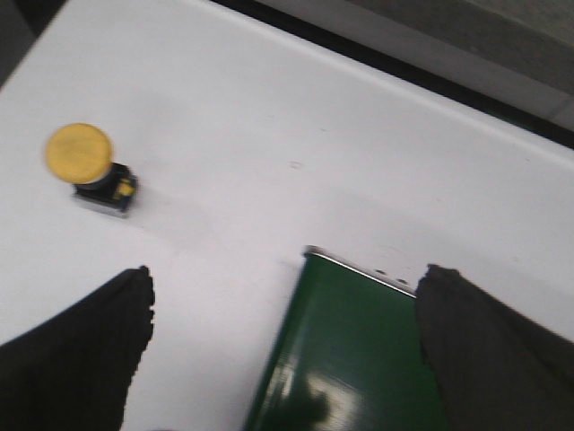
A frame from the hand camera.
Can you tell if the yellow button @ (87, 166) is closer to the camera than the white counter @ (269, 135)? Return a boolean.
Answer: true
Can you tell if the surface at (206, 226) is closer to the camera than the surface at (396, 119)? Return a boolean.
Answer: true
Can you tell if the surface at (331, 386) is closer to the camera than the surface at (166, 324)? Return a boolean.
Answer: true
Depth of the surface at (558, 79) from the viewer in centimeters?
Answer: 32.0 cm
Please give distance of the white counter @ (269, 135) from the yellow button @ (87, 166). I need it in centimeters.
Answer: 14.6 cm
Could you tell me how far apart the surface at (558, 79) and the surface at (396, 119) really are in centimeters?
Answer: 11.7 cm
